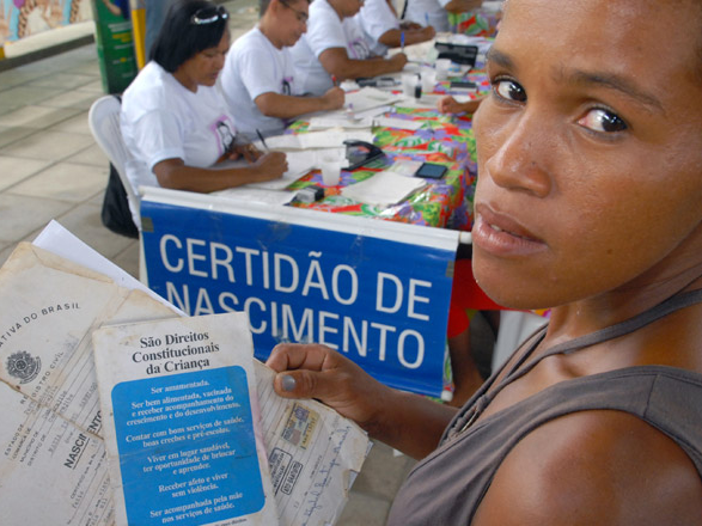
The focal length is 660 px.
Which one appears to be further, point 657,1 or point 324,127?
point 324,127

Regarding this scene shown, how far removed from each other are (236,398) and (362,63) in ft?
12.1

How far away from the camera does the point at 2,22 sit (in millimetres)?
7054

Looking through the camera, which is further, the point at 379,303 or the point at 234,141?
the point at 234,141

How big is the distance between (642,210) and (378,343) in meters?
1.77

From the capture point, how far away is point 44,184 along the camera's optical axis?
4.90m

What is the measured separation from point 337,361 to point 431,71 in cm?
353

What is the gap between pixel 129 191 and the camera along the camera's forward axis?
3.15 meters

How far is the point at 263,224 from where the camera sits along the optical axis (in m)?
2.29

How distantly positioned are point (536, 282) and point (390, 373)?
5.72ft

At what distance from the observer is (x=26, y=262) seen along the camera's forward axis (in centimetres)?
92

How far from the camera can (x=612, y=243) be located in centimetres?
62

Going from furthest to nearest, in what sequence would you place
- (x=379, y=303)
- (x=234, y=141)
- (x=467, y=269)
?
1. (x=234, y=141)
2. (x=467, y=269)
3. (x=379, y=303)

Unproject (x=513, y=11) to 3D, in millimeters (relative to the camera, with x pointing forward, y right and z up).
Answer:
(650, 159, 247)

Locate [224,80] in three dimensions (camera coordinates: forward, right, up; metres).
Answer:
(3.86, -0.75, 1.08)

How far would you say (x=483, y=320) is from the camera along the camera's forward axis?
3615 millimetres

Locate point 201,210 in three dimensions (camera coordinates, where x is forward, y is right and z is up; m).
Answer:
(2.34, -0.53, 0.19)

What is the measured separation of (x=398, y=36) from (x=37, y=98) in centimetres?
404

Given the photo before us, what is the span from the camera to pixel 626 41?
0.56 metres

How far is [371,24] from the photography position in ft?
17.4

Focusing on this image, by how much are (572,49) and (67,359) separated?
0.76 metres

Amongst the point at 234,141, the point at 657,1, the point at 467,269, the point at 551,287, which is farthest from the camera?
the point at 234,141
